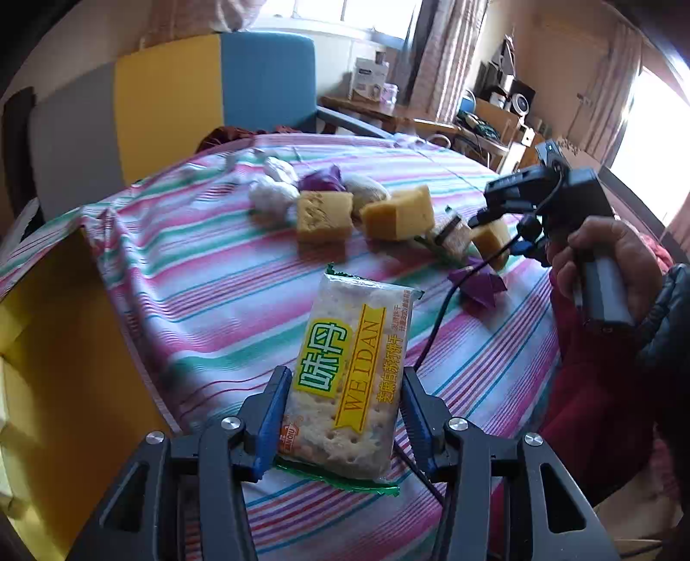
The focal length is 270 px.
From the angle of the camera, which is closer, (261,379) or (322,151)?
(261,379)

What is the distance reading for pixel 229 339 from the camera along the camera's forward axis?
183 mm

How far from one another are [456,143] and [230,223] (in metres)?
1.833

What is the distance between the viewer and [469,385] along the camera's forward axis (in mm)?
186

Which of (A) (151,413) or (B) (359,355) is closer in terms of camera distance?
(B) (359,355)

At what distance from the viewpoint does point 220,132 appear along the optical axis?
51.8cm

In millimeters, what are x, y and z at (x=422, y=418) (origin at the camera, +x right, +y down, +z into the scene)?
(27, 39, 81)

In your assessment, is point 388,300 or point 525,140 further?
point 525,140

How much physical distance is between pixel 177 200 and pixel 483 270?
0.386 m

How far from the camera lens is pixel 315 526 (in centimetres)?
10.9

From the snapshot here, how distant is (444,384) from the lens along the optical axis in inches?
7.27

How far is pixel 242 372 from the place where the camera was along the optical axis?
16.7cm

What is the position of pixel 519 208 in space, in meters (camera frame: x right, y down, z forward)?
(0.180, -0.095, 0.214)

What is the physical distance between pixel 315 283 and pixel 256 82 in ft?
2.937

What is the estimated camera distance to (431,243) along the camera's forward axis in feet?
0.924

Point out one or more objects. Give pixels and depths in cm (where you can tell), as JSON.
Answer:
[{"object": "open yellow box", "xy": [56, 345]}, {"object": "striped tablecloth", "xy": [207, 302], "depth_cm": 20.1}, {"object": "clear cracker packet", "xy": [354, 371]}]

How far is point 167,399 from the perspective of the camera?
14.3cm

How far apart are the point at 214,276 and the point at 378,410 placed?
19.1 cm
